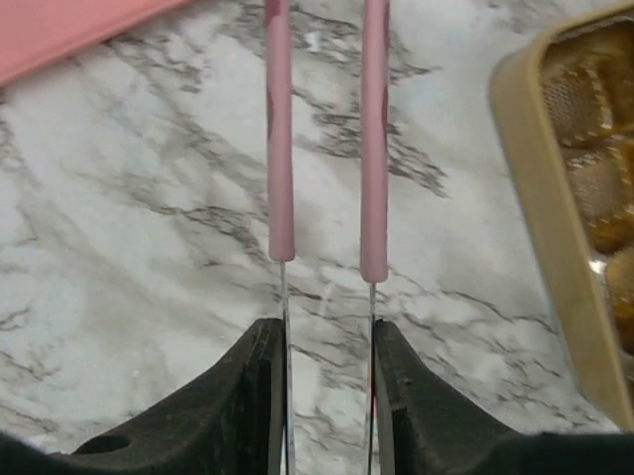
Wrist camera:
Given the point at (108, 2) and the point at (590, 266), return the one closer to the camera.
the point at (590, 266)

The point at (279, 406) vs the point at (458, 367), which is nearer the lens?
the point at (279, 406)

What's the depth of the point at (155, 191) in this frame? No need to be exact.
276 mm

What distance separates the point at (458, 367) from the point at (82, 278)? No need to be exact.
187 mm

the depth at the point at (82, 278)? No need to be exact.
282 mm

